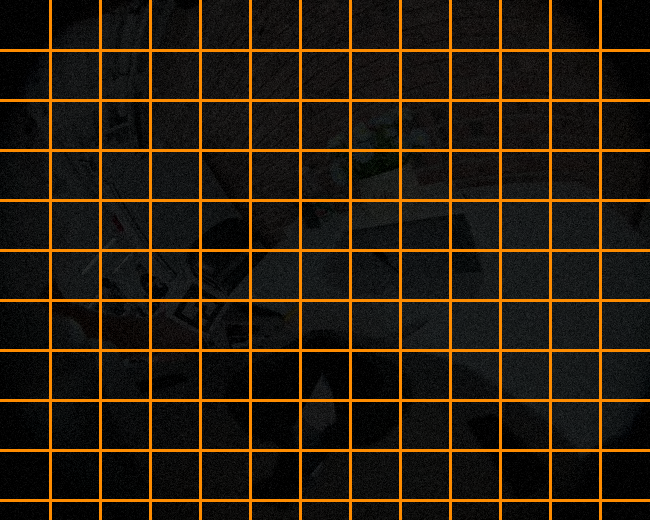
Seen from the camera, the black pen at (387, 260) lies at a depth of 27 cm.
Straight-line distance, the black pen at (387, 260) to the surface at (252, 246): 81 cm.
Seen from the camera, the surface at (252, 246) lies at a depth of 87 cm.
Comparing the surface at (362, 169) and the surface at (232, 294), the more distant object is the surface at (232, 294).
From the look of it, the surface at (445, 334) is 15 cm from the camera.
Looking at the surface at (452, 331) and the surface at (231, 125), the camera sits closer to the surface at (452, 331).
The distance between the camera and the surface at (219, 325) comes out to 17 cm.
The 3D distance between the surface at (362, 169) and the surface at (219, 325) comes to 35 cm.
